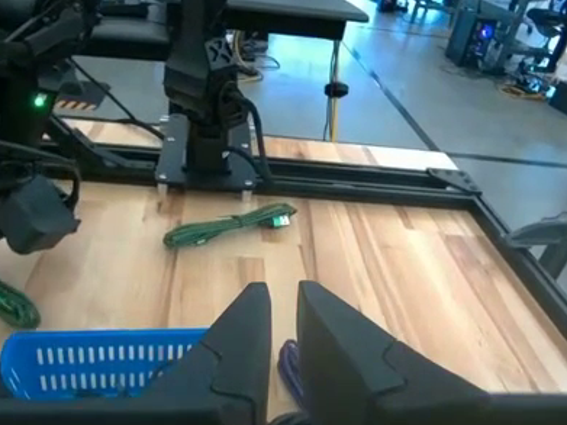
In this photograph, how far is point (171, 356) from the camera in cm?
33.6

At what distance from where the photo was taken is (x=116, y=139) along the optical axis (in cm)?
66.4

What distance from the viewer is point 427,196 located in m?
0.65

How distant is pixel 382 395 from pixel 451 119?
376.0 cm

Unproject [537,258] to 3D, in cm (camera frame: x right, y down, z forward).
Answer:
(30.4, 5.6, 59.2)

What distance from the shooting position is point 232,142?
65.2 centimetres

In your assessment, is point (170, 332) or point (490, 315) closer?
point (170, 332)

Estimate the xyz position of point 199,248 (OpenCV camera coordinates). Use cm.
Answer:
(-9.2, 4.0, 50.5)

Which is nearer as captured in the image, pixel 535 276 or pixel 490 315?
pixel 490 315

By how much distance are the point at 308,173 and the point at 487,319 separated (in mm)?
294

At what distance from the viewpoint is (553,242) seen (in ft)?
1.93

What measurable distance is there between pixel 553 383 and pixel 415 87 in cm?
394.2

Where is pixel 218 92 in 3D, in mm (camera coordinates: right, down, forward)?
(-75, -136, 530)

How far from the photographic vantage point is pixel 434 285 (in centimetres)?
52.0

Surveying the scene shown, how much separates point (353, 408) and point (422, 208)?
0.61 meters

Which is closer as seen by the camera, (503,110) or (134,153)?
(134,153)

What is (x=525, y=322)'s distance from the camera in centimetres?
49.3

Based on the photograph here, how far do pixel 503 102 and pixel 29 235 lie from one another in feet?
14.29

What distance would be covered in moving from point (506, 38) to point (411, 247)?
481.3 centimetres

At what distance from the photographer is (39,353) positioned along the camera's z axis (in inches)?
12.19

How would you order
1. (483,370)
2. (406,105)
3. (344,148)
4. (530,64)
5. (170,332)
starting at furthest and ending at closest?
(530,64)
(406,105)
(344,148)
(483,370)
(170,332)

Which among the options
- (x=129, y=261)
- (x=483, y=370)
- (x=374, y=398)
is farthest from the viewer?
(x=129, y=261)

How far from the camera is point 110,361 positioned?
32.6 centimetres
